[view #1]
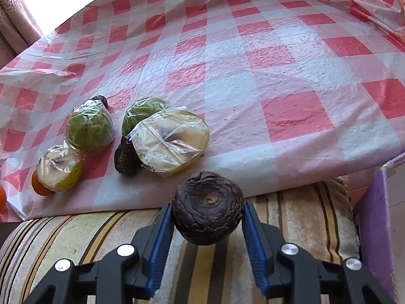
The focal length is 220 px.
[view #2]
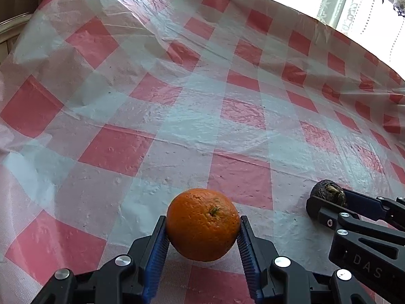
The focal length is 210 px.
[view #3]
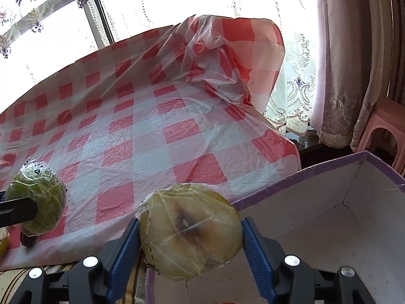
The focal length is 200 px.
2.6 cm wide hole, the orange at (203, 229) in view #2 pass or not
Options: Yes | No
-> No
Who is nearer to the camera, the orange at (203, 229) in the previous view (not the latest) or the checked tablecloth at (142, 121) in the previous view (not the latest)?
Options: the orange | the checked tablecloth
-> the orange
